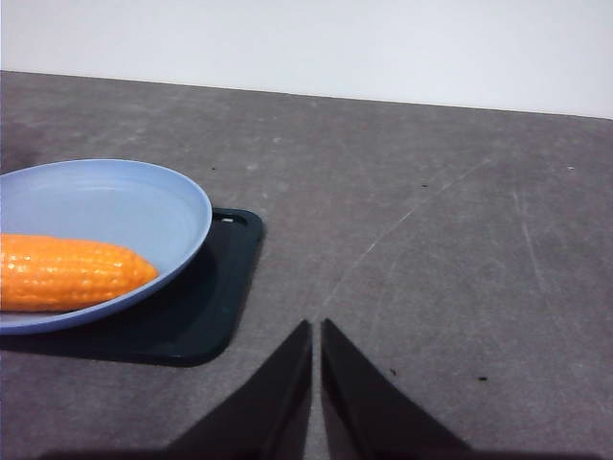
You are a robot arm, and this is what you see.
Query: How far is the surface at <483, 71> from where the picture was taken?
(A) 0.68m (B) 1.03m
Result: A
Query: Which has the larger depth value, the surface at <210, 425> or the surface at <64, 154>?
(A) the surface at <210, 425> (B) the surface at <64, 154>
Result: B
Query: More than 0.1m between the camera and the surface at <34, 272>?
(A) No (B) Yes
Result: B
